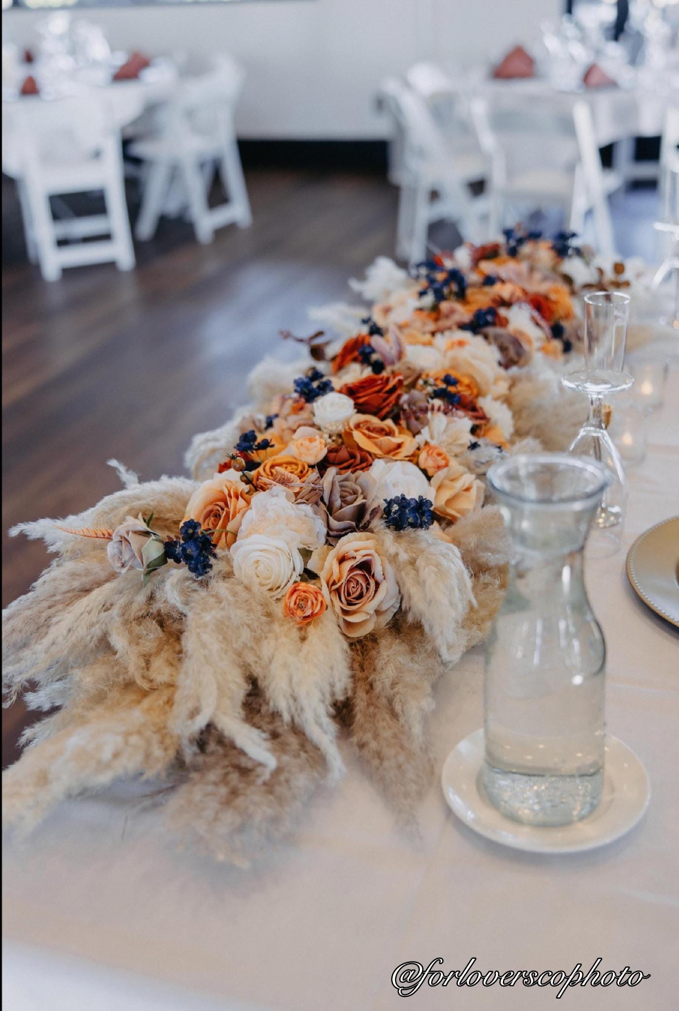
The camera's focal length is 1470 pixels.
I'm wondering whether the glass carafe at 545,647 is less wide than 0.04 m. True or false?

false

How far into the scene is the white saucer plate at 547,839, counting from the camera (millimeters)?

1165 mm

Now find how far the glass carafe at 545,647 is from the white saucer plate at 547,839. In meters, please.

0.161 m

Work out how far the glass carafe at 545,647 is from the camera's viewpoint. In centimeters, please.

112.6 cm

